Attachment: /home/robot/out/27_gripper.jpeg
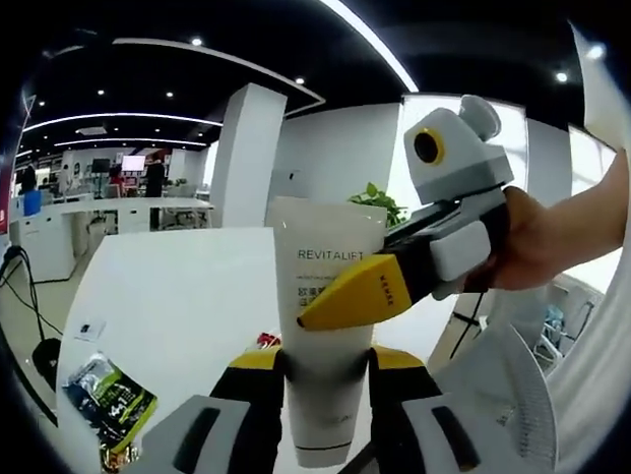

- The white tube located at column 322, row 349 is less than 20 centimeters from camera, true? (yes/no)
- yes
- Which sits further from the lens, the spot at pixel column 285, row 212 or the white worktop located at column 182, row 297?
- That would be the white worktop located at column 182, row 297.
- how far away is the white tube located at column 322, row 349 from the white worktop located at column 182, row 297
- It comes to 45.1 centimeters.
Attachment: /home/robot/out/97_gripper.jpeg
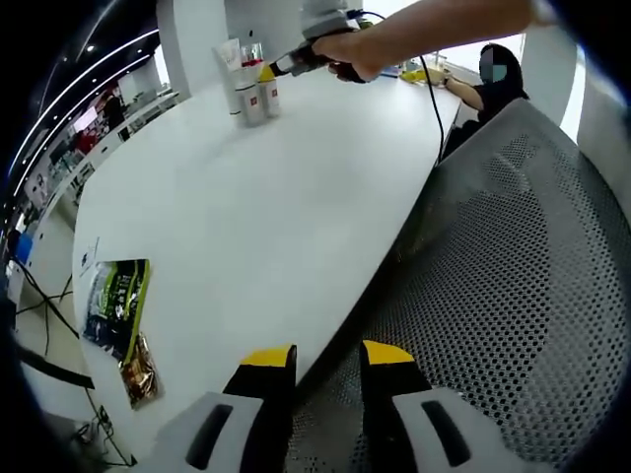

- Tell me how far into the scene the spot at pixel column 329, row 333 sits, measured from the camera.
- The camera is 13.5 centimeters from the spot at pixel column 329, row 333.
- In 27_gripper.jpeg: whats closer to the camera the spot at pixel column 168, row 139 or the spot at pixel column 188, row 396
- The spot at pixel column 188, row 396 is closest.
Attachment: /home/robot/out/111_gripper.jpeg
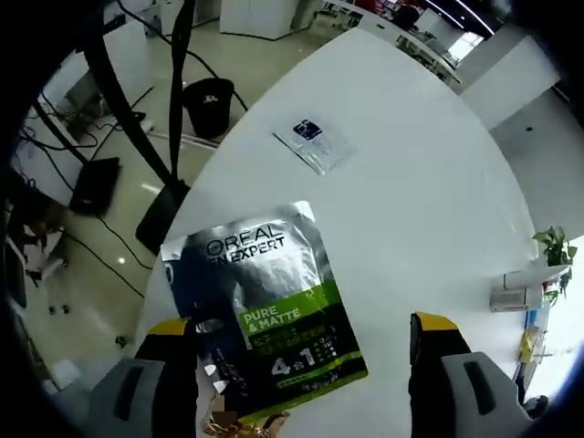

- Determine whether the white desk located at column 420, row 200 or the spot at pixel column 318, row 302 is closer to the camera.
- The spot at pixel column 318, row 302, it seems.
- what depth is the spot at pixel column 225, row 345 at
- Maybe 10.9 centimeters.
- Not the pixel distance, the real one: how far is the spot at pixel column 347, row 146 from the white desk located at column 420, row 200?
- That's roughly 10.4 centimeters.
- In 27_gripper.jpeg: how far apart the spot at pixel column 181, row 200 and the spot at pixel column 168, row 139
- Somewhere around 379.9 centimeters.
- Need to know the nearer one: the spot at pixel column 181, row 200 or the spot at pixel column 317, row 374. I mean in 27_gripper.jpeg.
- The nearer one is the spot at pixel column 317, row 374.
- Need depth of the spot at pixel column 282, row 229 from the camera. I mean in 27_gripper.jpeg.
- 8.8 centimeters, roughly.
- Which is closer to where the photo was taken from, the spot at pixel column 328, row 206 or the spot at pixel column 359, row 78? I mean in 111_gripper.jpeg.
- The spot at pixel column 328, row 206 sits closer.
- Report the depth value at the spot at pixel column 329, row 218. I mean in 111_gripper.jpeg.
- Approximately 15.2 centimeters.
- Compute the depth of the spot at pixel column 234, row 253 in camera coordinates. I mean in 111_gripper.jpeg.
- Depth: 12.6 centimeters.
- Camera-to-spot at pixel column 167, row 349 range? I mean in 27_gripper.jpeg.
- I'd say 24.8 centimeters.
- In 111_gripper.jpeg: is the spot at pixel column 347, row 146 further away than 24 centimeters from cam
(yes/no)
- no
